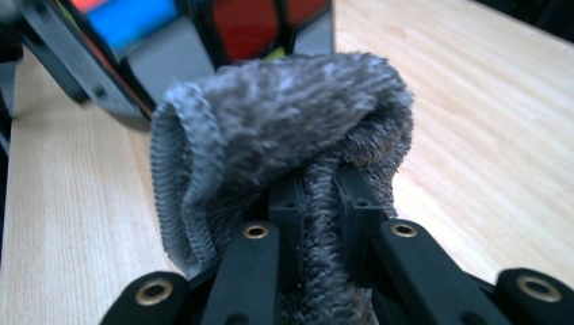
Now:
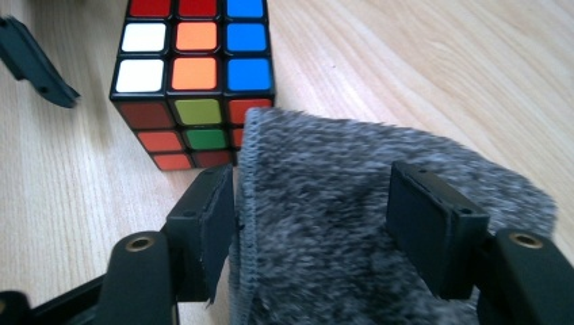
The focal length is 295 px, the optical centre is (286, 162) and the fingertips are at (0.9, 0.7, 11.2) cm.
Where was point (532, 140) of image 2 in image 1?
[473, 200]
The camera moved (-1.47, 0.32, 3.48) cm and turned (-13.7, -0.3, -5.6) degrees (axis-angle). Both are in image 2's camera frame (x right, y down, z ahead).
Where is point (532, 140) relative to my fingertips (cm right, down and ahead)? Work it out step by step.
Match in image 1: (473, 200)
Lens distortion: small
With the camera's turn undone = (473, 200) rotated by (13.7, 0.3, 5.6) degrees = (472, 147)
Disparity in x = 472 - 532 = -60 px
Pixels from centre = 472 - 286 = 186 px
Depth = (focal length * move right - pixels from centre * move ahead) / disparity = (295 * (-1.47) - 186 * 3.48) / (-60) = (-433.65 - 647.28) / (-60) = -1080.93 / (-60) = 18.0 cm
Right of the camera: about 15.2 cm
Down from the camera: about -1.4 cm
From the fingertips = (right, down, depth) - fingertips = (15.2, -1.4, 18.0) - (0.9, 0.7, 11.2) = (14.3, -2.1, 6.8) cm
Would the fingertips close on that exact spot? no
